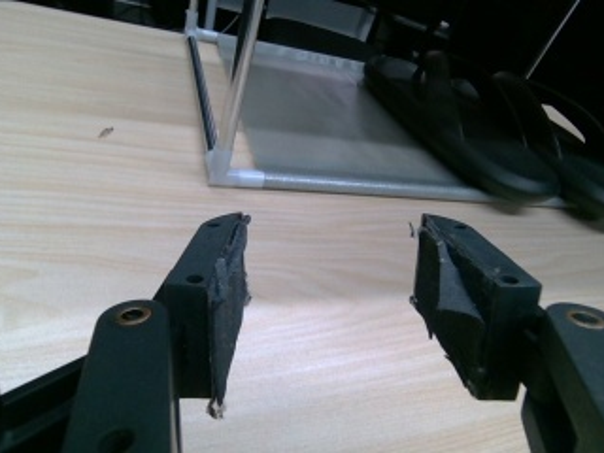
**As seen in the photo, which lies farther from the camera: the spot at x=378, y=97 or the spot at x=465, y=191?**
The spot at x=378, y=97

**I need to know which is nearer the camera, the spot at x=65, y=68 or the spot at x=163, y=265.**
The spot at x=163, y=265

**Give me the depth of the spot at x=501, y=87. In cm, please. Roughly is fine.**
41 cm

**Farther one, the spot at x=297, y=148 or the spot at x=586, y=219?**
The spot at x=586, y=219

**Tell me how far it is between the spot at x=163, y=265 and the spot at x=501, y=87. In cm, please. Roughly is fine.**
38 cm

